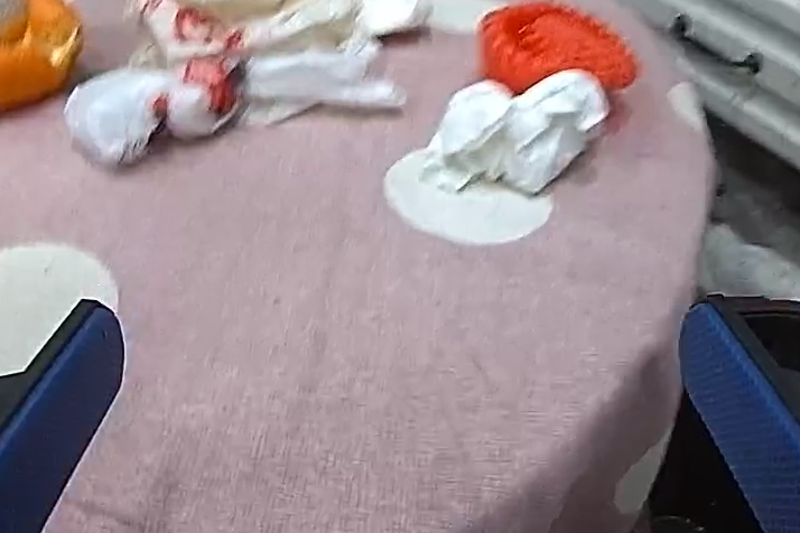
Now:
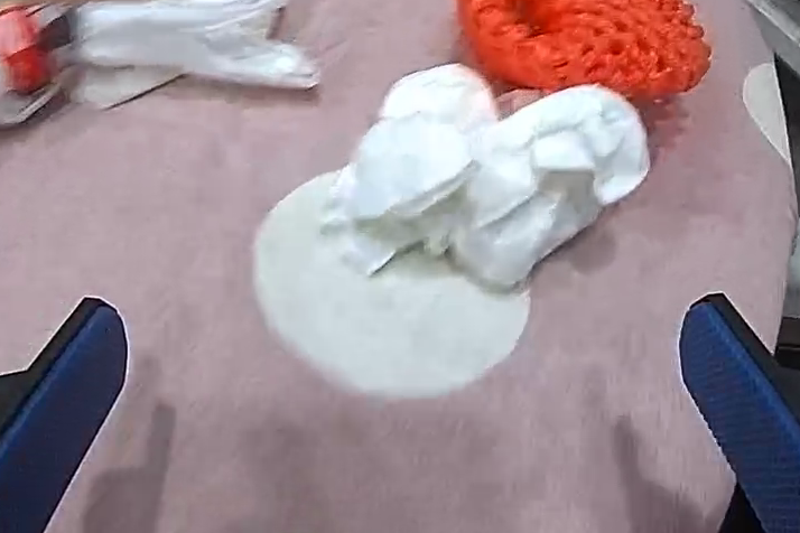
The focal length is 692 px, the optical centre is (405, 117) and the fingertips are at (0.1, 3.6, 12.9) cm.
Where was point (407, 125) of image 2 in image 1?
[469, 100]
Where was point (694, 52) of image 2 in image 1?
[628, 61]
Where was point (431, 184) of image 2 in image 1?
[488, 123]
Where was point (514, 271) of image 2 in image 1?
[540, 179]
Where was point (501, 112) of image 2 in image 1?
[519, 94]
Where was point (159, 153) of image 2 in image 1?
[312, 145]
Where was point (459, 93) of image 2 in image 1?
[494, 92]
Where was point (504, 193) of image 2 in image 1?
[529, 128]
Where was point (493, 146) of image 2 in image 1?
[520, 104]
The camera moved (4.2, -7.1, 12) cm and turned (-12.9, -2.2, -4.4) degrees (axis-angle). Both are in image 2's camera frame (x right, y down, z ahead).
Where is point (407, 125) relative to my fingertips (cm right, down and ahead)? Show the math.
Same point in image 1: (469, 100)
Lens distortion: small
With the camera's turn undone = (469, 100) rotated by (12.9, 2.2, 4.4) degrees = (506, -53)
Disparity in y = -53 - 125 = -178 px
Pixels from centre = -53 - 117 = -170 px
Depth = (focal length * move down - pixels from centre * move ahead) / disparity = (692 * (-7.1) - (-170) * 12) / (-178) = (-4913.2 - (-2040)) / (-178) = -2873.2 / (-178) = 16.1 cm
Right of the camera = (x - centre x) * depth / focal length = (407 - 405) * 16.1 / 692 = 0.0 cm
Down from the camera = (y - centre y) * depth / focal length = (125 - 117) * 16.1 / 692 = 0.2 cm
Offset = (right, down, depth) - fingertips = (0.0, 0.2, 16.1) - (0.1, 3.6, 12.9) = (-0.1, -3.4, 3.2) cm
Is that point where the fingertips would close? no
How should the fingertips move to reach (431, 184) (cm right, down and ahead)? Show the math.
Same point in image 1: (488, 123)
Lens distortion: small
With the camera's turn undone = (488, 123) rotated by (12.9, 2.2, 4.4) degrees = (523, -28)
Disparity in y = -28 - 184 = -212 px
Pixels from centre = -28 - 117 = -145 px
Depth = (focal length * move down - pixels from centre * move ahead) / disparity = (692 * (-7.1) - (-145) * 12) / (-212) = (-4913.2 - (-1740)) / (-212) = -3173.2 / (-212) = 15.0 cm
Right of the camera = (x - centre x) * depth / focal length = (431 - 405) * 15.0 / 692 = 0.6 cm
Down from the camera = (y - centre y) * depth / focal length = (184 - 117) * 15.0 / 692 = 1.5 cm
Offset = (right, down, depth) - fingertips = (0.6, 1.5, 15.0) - (0.1, 3.6, 12.9) = (0.5, -2.1, 2.1) cm
Is that point where the fingertips would close? no
